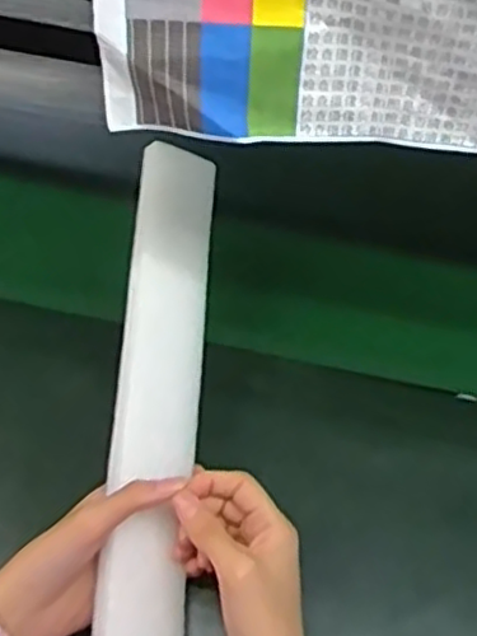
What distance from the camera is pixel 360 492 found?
21.65 inches

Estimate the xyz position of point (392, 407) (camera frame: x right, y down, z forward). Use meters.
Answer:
(0.114, 0.066, 0.593)

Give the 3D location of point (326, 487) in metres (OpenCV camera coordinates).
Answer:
(0.060, 0.114, 0.551)

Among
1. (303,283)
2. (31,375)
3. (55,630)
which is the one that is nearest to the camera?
(55,630)

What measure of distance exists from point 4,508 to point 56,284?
0.686 feet

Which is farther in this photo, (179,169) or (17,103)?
(17,103)

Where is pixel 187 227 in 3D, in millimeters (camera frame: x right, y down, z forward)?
(-36, -64, 553)

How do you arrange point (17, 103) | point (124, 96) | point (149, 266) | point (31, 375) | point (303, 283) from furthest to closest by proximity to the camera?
1. point (17, 103)
2. point (303, 283)
3. point (31, 375)
4. point (149, 266)
5. point (124, 96)

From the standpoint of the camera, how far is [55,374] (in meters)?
0.587

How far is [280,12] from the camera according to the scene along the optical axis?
1.144 ft

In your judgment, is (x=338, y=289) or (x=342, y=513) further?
(x=338, y=289)

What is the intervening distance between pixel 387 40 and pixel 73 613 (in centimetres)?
35.3

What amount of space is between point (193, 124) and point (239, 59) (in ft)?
0.128

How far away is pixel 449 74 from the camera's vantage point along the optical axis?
1.186 feet

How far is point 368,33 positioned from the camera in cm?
35.4

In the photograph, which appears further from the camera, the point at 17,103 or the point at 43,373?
the point at 17,103

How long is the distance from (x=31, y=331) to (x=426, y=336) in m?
0.308

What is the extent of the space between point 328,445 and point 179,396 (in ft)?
0.400

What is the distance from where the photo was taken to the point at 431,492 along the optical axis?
55.0cm

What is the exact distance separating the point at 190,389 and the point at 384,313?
0.679ft

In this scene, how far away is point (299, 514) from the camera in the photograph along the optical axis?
21.33 inches

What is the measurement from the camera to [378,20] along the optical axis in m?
0.347

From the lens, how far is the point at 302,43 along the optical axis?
1.174 ft
